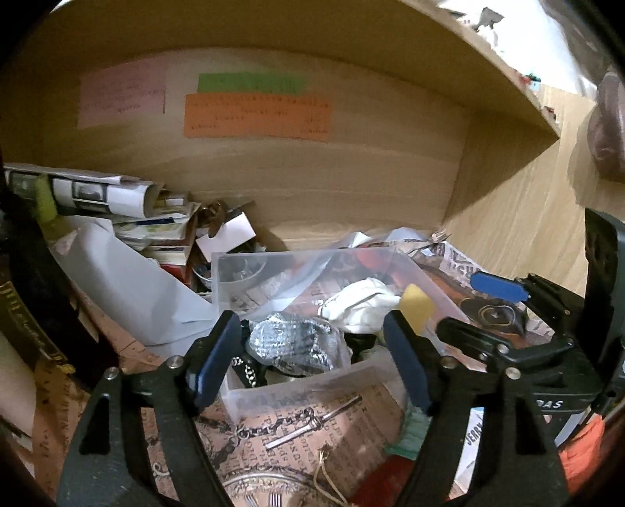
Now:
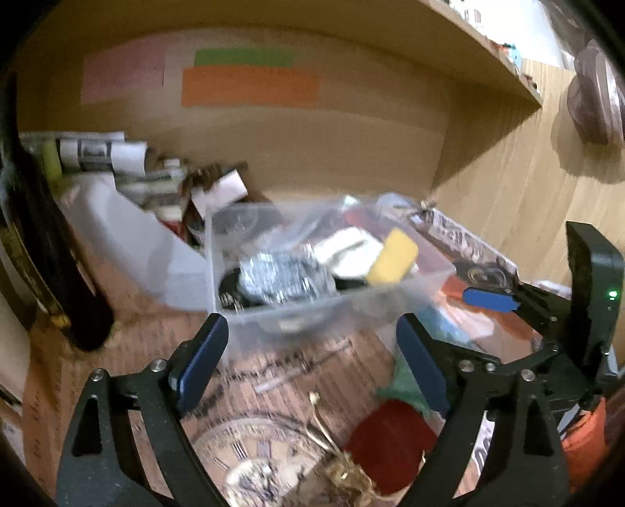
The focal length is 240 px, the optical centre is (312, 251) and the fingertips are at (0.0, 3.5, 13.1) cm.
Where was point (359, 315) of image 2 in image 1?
[371, 371]
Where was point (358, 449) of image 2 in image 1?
[365, 501]
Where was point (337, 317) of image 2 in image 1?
[348, 374]
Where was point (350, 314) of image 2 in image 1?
[362, 370]
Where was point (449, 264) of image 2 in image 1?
[463, 315]
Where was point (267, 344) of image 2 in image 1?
[277, 401]
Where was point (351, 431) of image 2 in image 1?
[358, 484]
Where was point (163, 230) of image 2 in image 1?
[166, 276]
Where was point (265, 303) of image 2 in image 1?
[276, 367]
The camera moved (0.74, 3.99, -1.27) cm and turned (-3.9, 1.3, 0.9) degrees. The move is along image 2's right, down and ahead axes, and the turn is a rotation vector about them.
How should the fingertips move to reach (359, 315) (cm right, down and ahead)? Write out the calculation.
In image 1: (371, 371)
Lens distortion: too large to triangulate
Depth by eye ≈ 21.5 cm
Right of the camera ≈ 4.4 cm
Down from the camera ≈ 5.9 cm
From the fingertips = (right, down, depth) - fingertips = (4.4, 5.9, 21.5) - (0.0, 3.5, 13.1) = (4.4, 2.4, 8.4) cm
Between the fingers? no
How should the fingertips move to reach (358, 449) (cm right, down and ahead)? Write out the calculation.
In image 1: (365, 501)
Lens distortion: too large to triangulate
Depth by eye ≈ 13.2 cm
Right of the camera ≈ 3.5 cm
Down from the camera ≈ 14.9 cm
From the fingertips = (right, down, depth) - fingertips = (3.5, 14.9, 13.2) - (0.0, 3.5, 13.1) = (3.5, 11.4, 0.1) cm
Between the fingers? no
